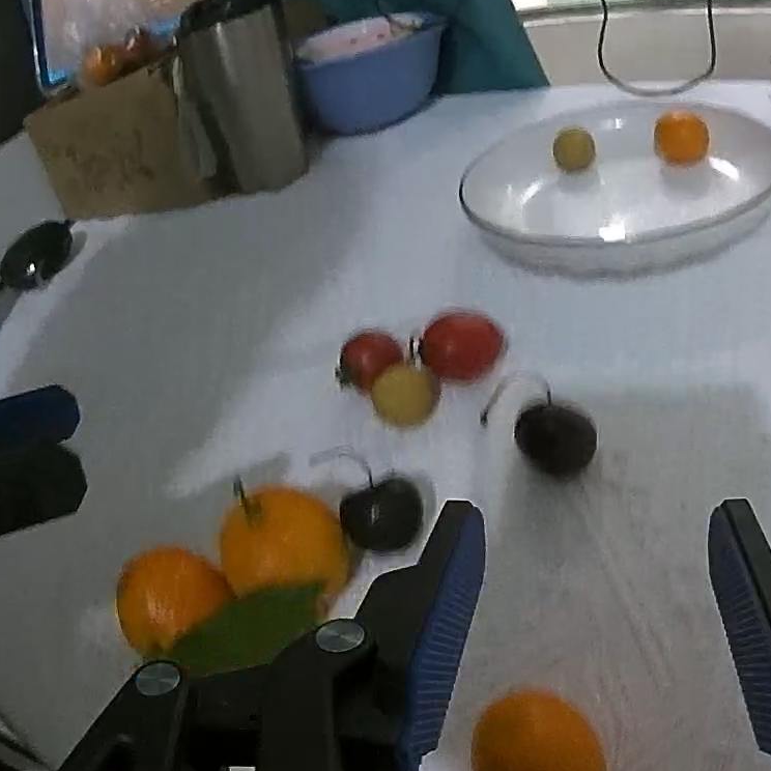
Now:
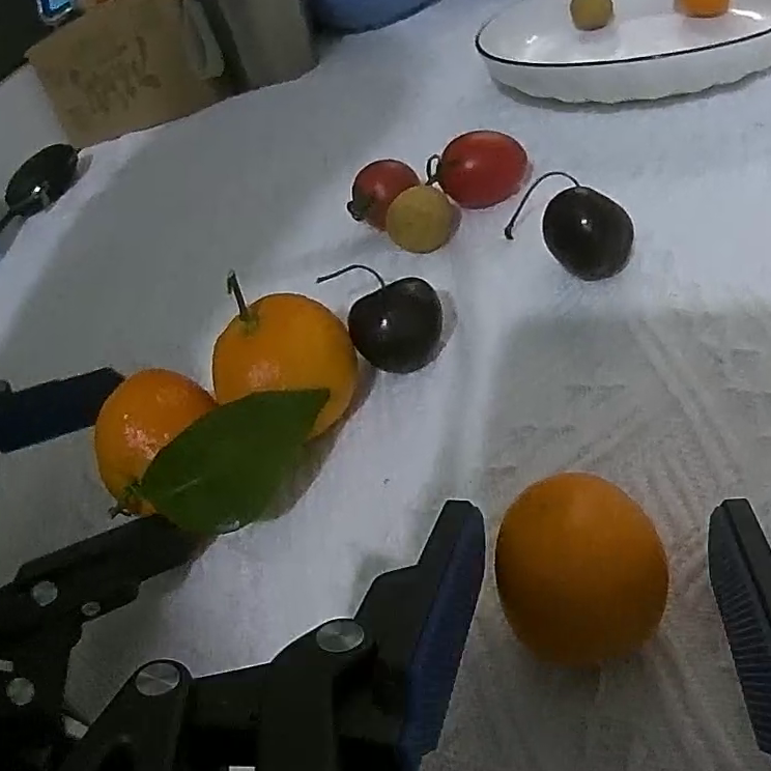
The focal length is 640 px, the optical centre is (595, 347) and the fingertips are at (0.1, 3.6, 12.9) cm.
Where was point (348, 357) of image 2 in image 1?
[340, 543]
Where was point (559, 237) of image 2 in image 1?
[529, 443]
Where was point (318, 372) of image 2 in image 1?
[316, 564]
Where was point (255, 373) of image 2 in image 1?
[260, 563]
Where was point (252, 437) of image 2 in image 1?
[262, 626]
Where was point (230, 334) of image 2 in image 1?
[235, 521]
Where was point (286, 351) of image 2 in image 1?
[287, 545]
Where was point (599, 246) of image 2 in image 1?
[564, 457]
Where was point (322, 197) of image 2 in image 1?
[307, 326]
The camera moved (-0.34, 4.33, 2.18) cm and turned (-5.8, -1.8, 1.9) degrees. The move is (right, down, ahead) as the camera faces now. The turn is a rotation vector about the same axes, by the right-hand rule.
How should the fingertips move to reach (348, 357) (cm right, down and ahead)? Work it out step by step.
Same point in image 1: (340, 543)
Lens distortion: too large to triangulate
Depth ~ 16.4 cm
Right of the camera ~ -6.7 cm
Down from the camera ~ 0.3 cm
From the fingertips = (right, down, depth) - fingertips = (-6.7, 0.3, 16.4) - (0.1, 3.6, 12.9) = (-6.8, -3.3, 3.5) cm
Between the fingers? no
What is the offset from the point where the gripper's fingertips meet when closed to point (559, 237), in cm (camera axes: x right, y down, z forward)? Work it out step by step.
Same point in image 1: (529, 443)
Lens distortion: small
With the camera's turn undone = (529, 443) rotated by (5.8, 1.8, -1.9) degrees = (552, 379)
Shift in y = 379 - 237 = 142 px
Pixels from centre = 379 - 347 = 32 px
Depth = (focal length * move down - pixels from centre * move ahead) / shift = (640 * 4.33 - 32 * 2.18) / 142 = (2771.2 - 69.76) / 142 = 2701.44 / 142 = 19.0 cm
Right of the camera = (x - centre x) * depth / focal length = (559 - 595) * 19.0 / 640 = -1.1 cm
Down from the camera = (y - centre y) * depth / focal length = (237 - 347) * 19.0 / 640 = -3.3 cm
From the fingertips = (right, down, depth) - fingertips = (-1.1, -3.3, 19.0) - (0.1, 3.6, 12.9) = (-1.2, -6.9, 6.1) cm
Between the fingers? no
